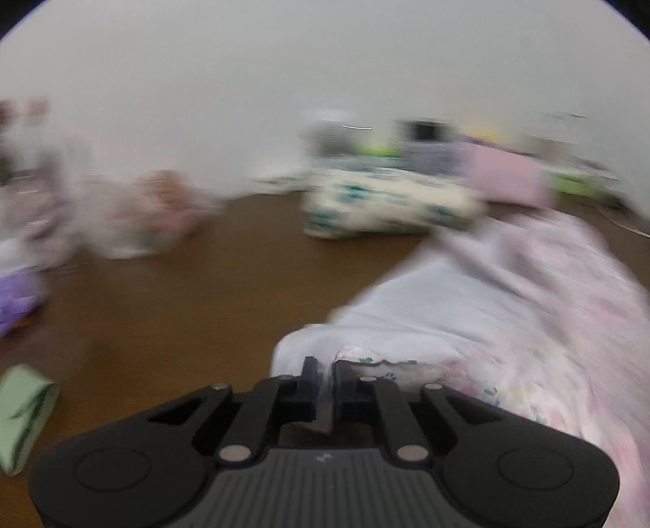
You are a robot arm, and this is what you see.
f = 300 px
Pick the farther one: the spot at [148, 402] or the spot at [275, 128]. spot at [275, 128]
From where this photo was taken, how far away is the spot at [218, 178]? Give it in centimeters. 49.2
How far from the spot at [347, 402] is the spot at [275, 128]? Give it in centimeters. 48.4
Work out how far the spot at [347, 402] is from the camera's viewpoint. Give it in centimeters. 8.9
